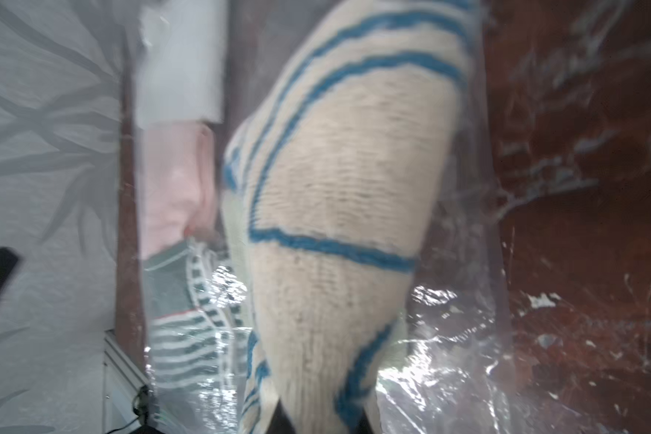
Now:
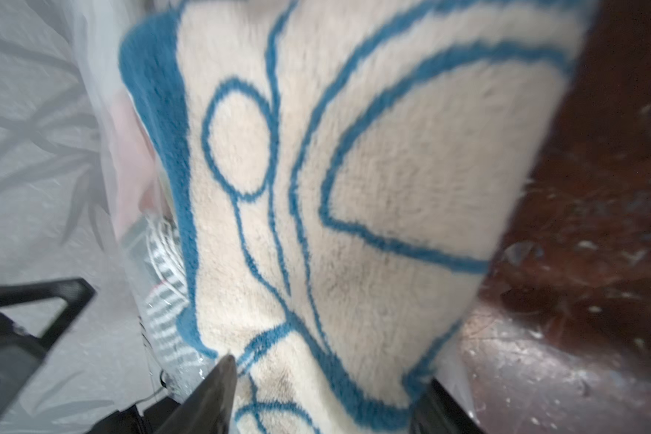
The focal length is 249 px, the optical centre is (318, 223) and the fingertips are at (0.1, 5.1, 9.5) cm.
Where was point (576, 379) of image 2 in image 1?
[577, 427]
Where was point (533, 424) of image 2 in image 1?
out of view
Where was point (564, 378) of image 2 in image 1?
[569, 426]
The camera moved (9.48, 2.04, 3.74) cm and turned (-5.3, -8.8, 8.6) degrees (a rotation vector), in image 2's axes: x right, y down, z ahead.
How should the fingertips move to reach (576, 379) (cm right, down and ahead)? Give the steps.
In image 1: (577, 427)
Lens distortion: small
Corrected for the turn = (577, 427) rotated by (5.3, 8.8, -8.6) degrees = (681, 380)
Shift in x = 681 - 576 = 105 px
Pixels from centre = 681 - 318 = 363 px
Depth = (focal length · move right - pixels from centre · move ahead) / shift = (249 · 9.48 - 363 · 3.74) / 105 = (2360.52 - 1357.62) / 105 = 1002.9 / 105 = 9.6 cm
Right of the camera ≈ 10.0 cm
Down from the camera ≈ 5.6 cm
Offset = (right, down, depth) - fingertips = (10.0, 5.6, 9.6) - (0.1, 5.1, 9.5) = (9.9, 0.5, 0.1) cm
Would the fingertips close on that exact spot? no
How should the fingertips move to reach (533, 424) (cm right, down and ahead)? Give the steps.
In image 1: out of view, so can't triangulate
Depth by eye ≈ 10.7 cm
Right of the camera ≈ 9.3 cm
Down from the camera ≈ 8.1 cm
Offset = (right, down, depth) - fingertips = (9.3, 8.1, 10.7) - (0.1, 5.1, 9.5) = (9.2, 3.0, 1.2) cm
Would the fingertips close on that exact spot? no
